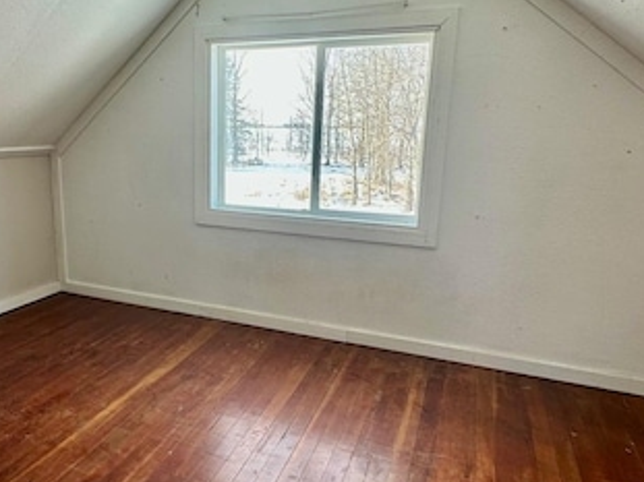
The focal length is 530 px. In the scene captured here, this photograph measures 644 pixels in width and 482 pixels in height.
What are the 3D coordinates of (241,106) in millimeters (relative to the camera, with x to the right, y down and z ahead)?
(-555, -863, 3370)

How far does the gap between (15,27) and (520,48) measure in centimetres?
245

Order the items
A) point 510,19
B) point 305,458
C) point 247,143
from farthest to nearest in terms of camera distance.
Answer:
point 247,143
point 510,19
point 305,458

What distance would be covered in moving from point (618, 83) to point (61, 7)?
8.69ft

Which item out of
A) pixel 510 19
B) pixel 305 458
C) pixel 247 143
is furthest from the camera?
pixel 247 143

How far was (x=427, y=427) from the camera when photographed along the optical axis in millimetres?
2466

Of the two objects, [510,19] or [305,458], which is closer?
[305,458]

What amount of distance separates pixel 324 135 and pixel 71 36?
1.53 metres

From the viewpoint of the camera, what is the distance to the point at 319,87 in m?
3.19

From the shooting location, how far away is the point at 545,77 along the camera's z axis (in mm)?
2818

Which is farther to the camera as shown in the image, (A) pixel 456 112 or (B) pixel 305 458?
(A) pixel 456 112

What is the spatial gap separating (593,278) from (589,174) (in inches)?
20.1

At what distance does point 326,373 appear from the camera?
2.89 m

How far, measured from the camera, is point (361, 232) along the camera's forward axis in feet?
10.4

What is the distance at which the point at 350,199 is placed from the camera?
3.28 m

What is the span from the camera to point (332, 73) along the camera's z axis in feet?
10.4

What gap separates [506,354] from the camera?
3092mm

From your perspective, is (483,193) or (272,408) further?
(483,193)

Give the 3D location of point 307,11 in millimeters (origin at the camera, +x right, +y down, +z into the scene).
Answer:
(-121, -1297, 3038)

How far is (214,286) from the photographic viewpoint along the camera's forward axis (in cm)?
352

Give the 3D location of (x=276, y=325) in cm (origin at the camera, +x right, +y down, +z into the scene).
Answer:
(-33, 55, 343)

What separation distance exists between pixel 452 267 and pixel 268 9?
181 centimetres

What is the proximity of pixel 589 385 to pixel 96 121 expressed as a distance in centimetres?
336
